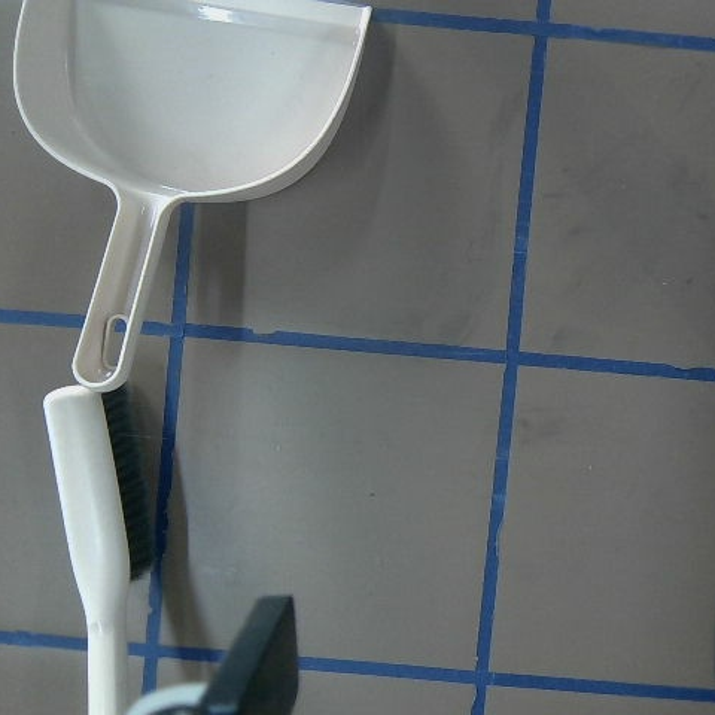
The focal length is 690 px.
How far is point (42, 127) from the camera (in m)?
0.464
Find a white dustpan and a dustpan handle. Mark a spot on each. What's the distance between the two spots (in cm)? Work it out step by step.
White dustpan: pixel (172, 100), depth ~ 49.8 cm
Dustpan handle: pixel (131, 253), depth ~ 45.0 cm
Difference across the image ~ 11.8 cm
Depth difference = 49.8 - 45.0 = 4.8 cm
Distance = sqrt(difference across the image**2 + depth difference**2) = sqrt(11.8**2 + 4.8**2) = 12.7 cm
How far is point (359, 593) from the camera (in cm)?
50.9
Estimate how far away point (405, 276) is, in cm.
50.3
